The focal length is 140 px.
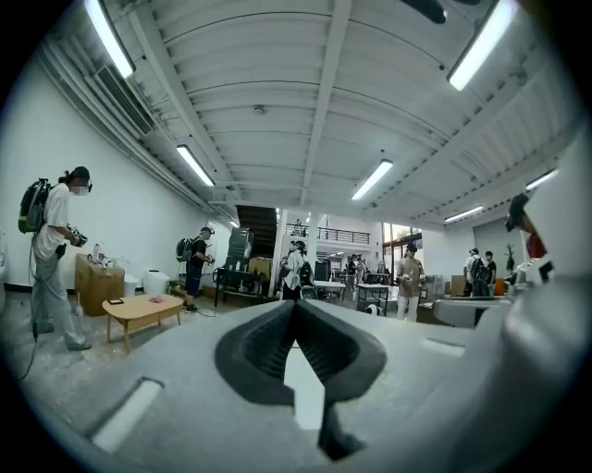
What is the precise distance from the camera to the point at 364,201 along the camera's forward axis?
3341 millimetres

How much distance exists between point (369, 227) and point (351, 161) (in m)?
3.234

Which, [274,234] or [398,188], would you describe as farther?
[274,234]

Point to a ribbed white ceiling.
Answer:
(278, 103)

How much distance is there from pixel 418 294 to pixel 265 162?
327.5 cm

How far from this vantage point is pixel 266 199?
3401mm

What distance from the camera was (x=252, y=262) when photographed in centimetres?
355.4

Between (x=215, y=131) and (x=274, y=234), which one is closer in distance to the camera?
(x=215, y=131)

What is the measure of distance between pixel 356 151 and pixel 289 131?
1.016 m

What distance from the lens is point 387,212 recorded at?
3.626 m

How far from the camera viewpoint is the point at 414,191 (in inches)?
99.90

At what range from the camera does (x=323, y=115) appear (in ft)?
4.196

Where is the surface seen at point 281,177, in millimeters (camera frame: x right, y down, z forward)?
(-263, -1084, 2538)

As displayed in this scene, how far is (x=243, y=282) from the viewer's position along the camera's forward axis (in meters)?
3.208

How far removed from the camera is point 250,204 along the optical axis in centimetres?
350.2

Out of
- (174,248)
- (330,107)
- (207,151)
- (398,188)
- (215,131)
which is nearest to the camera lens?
(330,107)

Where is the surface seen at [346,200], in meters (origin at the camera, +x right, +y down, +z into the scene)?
(1.270, -0.849, 3.331)

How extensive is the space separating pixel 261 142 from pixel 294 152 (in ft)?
1.669
